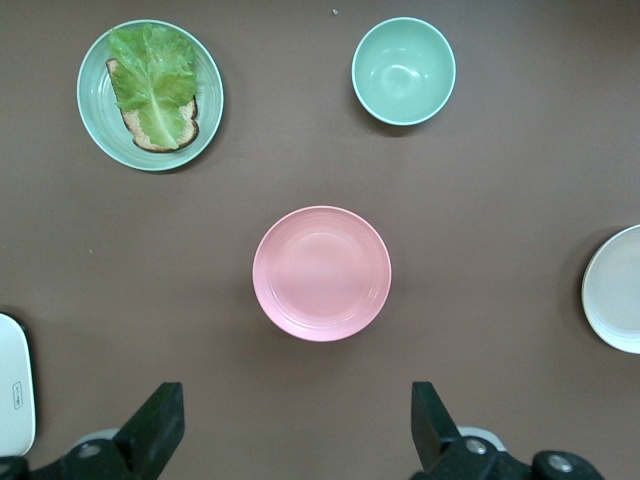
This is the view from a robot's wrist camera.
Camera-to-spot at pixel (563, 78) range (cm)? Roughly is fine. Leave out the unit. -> 55
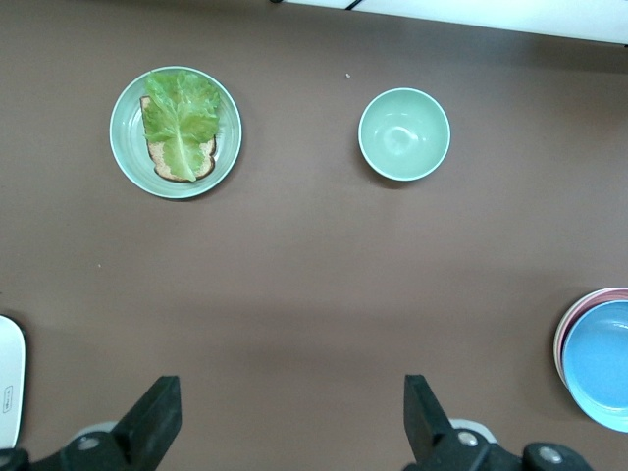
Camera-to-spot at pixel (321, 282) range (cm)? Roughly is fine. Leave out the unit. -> 60
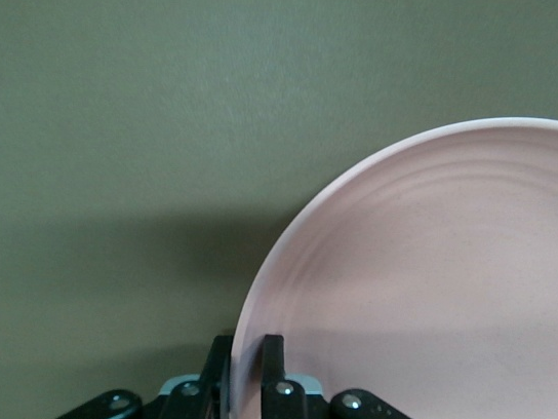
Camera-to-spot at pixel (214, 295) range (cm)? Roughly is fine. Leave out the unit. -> 16
